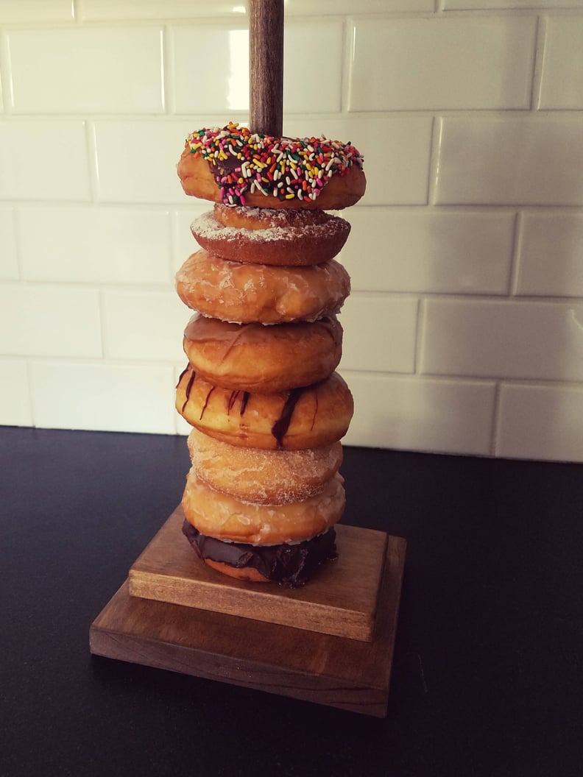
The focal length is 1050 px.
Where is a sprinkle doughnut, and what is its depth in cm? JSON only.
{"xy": [269, 170], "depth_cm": 55.4}
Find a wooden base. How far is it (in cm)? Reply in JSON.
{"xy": [260, 636], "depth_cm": 61.7}
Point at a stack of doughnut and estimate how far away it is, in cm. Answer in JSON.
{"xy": [266, 349], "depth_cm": 58.5}
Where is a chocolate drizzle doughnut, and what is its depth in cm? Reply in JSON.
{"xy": [267, 413], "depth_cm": 60.1}
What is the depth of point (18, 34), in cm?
81.8
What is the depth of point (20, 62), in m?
0.82
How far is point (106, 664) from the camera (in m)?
0.61
